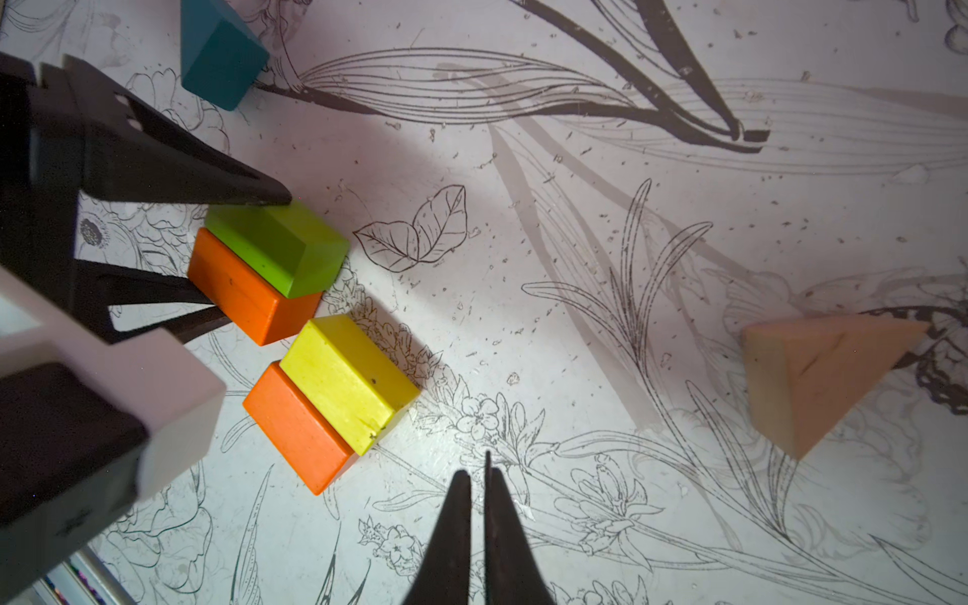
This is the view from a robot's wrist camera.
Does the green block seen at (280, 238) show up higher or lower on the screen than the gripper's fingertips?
Higher
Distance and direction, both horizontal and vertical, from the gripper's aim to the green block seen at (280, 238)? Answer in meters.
Left: 0.09 m, up: 0.04 m
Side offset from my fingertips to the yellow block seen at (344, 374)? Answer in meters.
Left: 0.06 m
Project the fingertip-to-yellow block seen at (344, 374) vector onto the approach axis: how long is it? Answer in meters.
0.06 m
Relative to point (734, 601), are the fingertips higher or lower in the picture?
Higher
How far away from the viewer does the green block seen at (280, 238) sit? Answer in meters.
0.16 m
